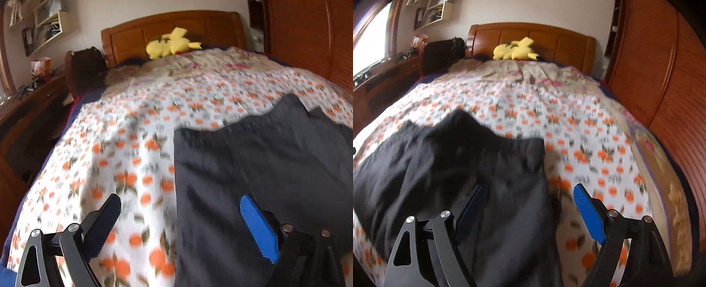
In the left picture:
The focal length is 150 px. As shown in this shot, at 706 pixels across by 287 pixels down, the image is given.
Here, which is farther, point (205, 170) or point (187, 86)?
point (187, 86)

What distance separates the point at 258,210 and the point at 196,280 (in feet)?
0.398

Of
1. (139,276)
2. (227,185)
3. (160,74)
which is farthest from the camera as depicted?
(160,74)

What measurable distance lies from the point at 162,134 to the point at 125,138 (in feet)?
0.304

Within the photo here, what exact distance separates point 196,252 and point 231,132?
24.1cm

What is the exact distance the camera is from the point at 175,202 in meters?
0.223

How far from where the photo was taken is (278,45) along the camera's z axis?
0.953 m

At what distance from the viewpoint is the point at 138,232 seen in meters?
0.189

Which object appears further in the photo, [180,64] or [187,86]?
[180,64]

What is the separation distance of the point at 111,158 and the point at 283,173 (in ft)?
1.110

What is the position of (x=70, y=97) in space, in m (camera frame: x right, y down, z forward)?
(-0.911, -0.406, 1.057)

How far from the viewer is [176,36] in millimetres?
1161

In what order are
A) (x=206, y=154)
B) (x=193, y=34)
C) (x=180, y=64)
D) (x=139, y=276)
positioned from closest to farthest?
(x=139, y=276) < (x=206, y=154) < (x=180, y=64) < (x=193, y=34)

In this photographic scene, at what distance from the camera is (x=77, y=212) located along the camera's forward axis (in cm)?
20.2

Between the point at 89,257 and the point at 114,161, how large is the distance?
27.3cm

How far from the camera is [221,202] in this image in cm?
18.1

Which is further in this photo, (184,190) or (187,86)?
(187,86)

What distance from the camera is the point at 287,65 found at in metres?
0.869

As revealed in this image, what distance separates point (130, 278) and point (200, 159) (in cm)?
21.2

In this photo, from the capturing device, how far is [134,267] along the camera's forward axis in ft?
0.481

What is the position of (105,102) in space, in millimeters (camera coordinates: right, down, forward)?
(-351, -207, 694)

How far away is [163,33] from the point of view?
1.229m

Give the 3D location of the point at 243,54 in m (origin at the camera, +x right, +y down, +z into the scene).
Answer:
(0.571, -0.794, 1.094)
